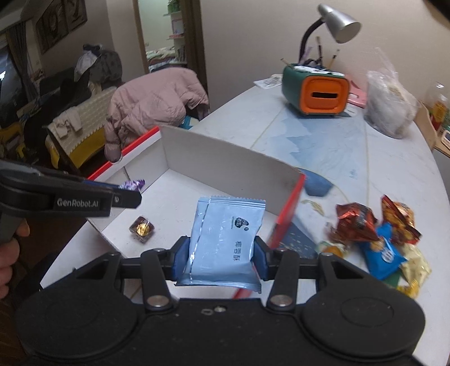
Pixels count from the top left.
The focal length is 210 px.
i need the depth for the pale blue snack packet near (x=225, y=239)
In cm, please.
Its depth is about 13.9 centimeters.

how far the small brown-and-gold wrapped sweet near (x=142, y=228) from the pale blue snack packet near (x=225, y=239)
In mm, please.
About 215 millimeters apart.

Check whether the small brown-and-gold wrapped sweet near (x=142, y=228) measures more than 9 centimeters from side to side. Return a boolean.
false

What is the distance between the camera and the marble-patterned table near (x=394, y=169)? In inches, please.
About 16.2 inches from the camera.

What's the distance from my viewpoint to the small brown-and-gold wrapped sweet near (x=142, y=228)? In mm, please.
312 millimeters from the camera.

